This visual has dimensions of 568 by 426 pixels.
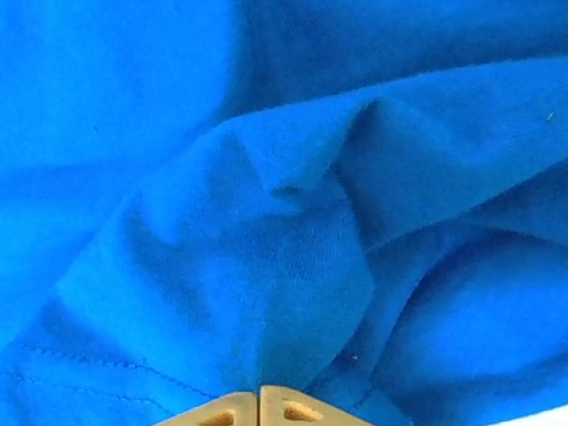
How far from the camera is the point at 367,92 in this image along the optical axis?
10.5 centimetres

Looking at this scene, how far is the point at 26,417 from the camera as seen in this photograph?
119 mm

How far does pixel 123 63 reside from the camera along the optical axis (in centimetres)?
13.4

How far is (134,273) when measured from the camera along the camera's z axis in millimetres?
110

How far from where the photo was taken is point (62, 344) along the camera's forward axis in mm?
126

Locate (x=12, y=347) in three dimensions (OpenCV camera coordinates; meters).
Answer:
(-0.067, 0.033, 0.128)

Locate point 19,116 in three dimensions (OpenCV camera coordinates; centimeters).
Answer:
(-7.5, -2.7, 14.9)

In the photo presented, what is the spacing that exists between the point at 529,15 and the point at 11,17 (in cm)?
13.0

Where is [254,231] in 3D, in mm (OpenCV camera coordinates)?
(-6, 4, 107)

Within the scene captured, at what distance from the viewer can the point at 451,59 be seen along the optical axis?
0.389 ft

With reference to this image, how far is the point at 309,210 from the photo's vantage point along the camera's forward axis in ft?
0.349

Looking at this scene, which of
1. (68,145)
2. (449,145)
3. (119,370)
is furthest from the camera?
(68,145)

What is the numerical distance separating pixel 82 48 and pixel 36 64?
1.8cm

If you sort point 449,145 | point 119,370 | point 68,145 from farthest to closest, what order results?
1. point 68,145
2. point 119,370
3. point 449,145

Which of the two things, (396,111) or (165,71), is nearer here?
(396,111)

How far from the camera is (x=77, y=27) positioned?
13.6cm

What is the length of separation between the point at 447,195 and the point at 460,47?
0.113 ft

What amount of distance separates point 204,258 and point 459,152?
0.054 metres

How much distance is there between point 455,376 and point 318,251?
0.049m

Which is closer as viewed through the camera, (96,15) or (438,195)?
(438,195)

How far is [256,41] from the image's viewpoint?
0.125 metres

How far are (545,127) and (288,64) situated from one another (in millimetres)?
58
